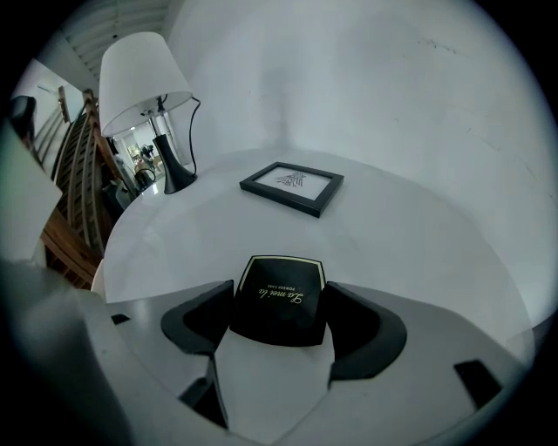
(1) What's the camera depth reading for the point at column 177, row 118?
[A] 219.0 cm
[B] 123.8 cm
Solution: B
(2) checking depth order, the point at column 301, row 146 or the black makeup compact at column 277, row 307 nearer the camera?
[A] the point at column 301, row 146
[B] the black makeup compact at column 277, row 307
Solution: B
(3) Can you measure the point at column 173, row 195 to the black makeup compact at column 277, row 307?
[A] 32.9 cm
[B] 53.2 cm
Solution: A
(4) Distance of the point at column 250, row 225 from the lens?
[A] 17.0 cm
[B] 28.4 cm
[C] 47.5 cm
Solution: A
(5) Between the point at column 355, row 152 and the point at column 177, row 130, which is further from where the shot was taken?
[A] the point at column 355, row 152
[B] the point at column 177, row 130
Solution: B
